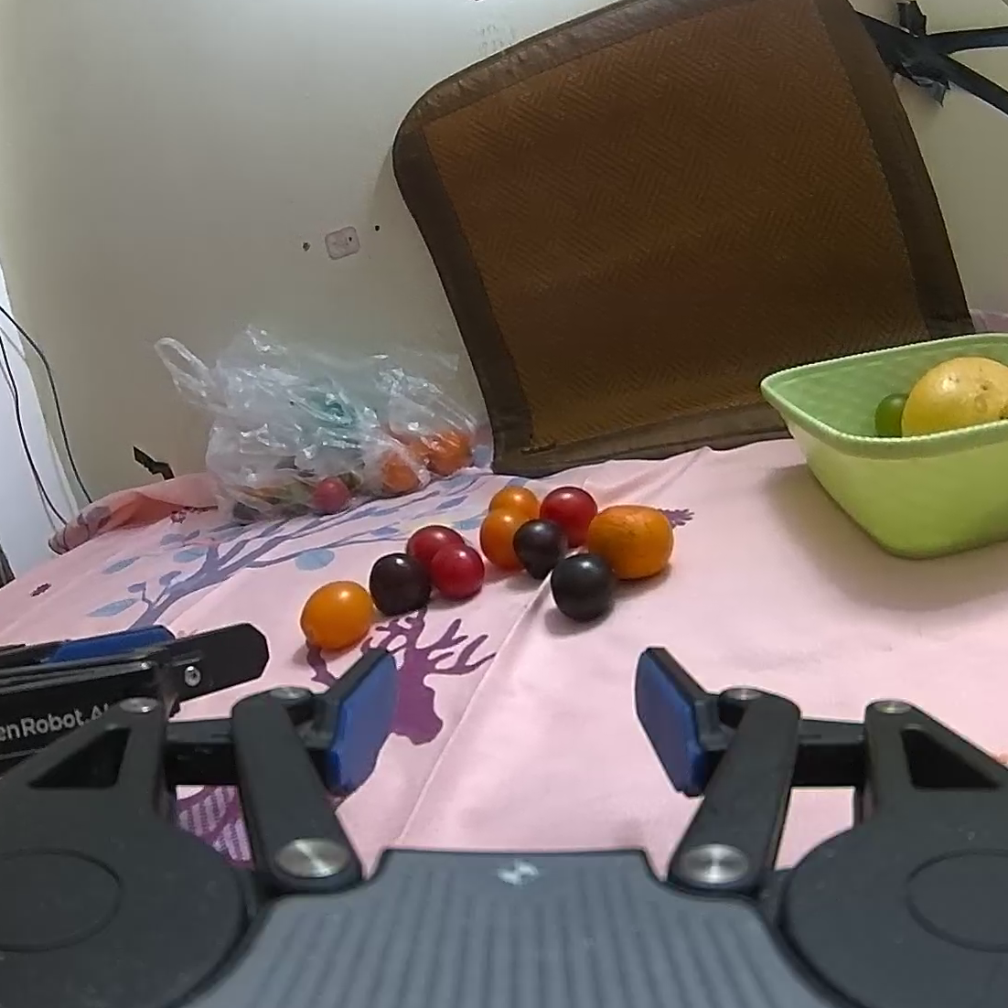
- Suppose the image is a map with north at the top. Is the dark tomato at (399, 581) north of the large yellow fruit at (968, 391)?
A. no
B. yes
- A. no
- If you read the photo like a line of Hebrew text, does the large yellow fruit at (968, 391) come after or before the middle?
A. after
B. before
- B. before
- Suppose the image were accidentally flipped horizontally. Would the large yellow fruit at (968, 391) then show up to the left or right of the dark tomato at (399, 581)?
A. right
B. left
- B. left
